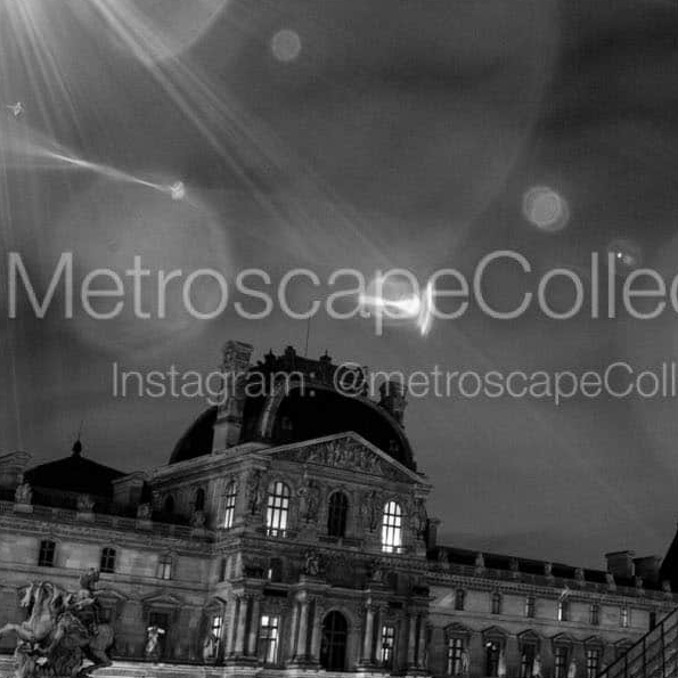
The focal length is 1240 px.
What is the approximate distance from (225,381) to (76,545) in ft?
36.2

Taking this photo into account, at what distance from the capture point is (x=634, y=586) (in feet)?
238

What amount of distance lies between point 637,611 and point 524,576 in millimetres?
9391

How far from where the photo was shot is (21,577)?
5252 centimetres

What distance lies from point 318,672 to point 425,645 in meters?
7.52

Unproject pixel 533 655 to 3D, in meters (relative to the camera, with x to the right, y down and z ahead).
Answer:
(10.60, 17.25, 66.49)

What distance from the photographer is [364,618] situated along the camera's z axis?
58918mm

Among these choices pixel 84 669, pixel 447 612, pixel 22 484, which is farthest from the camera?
pixel 447 612

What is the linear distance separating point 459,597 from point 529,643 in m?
5.07

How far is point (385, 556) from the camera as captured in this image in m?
60.3

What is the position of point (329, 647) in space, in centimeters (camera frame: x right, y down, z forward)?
(-38, 1450, 5818)

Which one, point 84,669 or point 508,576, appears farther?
point 508,576

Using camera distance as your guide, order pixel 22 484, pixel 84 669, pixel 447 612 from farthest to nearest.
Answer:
pixel 447 612 → pixel 22 484 → pixel 84 669

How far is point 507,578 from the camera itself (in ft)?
218

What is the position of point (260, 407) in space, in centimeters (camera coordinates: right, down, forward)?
(-385, 345, 6239)

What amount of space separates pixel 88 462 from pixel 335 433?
67.4 feet

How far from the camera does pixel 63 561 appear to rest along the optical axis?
177 feet

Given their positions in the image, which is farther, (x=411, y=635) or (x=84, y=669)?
(x=411, y=635)

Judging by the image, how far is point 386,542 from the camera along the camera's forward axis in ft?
201

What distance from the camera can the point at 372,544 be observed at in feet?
198

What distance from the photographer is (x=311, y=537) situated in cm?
5811

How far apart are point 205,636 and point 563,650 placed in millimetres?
21865
